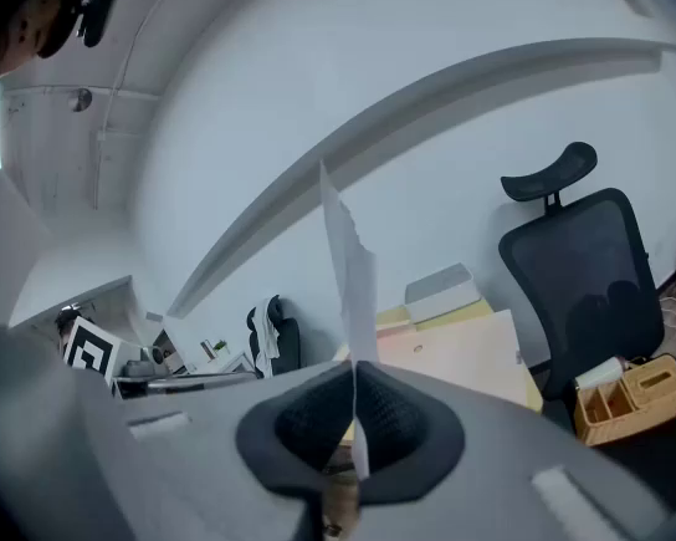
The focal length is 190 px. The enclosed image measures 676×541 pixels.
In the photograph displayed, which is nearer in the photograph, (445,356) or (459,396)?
(459,396)

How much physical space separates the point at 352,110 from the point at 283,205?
58.6 centimetres

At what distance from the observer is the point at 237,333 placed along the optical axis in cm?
153.4

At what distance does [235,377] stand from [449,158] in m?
0.914

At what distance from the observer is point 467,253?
694 mm

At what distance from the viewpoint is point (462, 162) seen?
60.4 centimetres

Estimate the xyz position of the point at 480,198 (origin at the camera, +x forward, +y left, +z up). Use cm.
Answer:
(61.6, -58.0, 30.0)

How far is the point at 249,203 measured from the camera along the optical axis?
85.0 cm

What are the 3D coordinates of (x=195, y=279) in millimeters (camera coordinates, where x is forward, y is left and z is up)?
(1444, 1242, -76)

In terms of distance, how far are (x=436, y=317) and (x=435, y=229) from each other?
1.220 feet

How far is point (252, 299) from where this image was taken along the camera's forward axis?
4.265 feet

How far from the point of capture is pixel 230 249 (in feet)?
4.097

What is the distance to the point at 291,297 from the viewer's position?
1144 mm

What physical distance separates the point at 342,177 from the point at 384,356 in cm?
77.2

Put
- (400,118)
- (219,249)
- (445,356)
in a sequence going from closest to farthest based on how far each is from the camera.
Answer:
(445,356) < (400,118) < (219,249)

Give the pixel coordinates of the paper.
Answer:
(354, 289)

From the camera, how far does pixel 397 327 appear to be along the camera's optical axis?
62.6 cm
